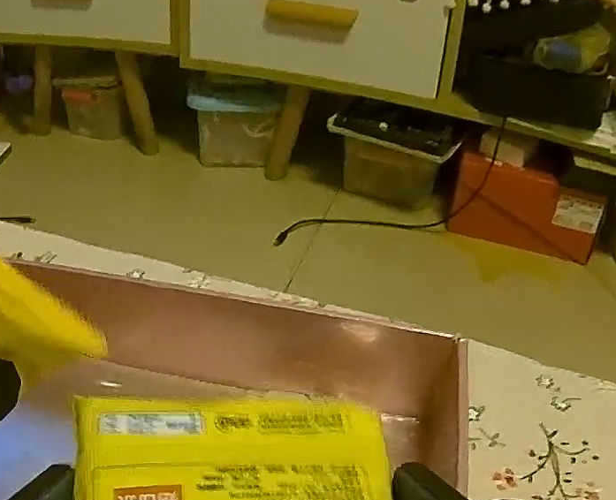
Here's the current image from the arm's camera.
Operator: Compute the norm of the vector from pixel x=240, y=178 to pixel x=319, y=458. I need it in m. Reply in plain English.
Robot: Measured point to point, pixel x=240, y=178 and pixel x=319, y=458 are 0.945 m apart.
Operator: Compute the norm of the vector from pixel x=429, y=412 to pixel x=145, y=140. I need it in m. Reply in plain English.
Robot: Measured point to point, pixel x=429, y=412 and pixel x=145, y=140 are 0.939 m apart.
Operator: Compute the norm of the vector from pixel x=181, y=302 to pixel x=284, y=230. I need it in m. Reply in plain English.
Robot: Measured point to point, pixel x=181, y=302 and pixel x=284, y=230 are 0.713 m apart.
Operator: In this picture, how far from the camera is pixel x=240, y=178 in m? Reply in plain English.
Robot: In camera coordinates, pixel x=240, y=178 has a depth of 1.058 m.
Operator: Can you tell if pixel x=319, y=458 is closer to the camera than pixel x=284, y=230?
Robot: yep
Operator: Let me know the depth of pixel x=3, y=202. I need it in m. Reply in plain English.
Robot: The distance from the camera to pixel x=3, y=202 is 0.956 m.
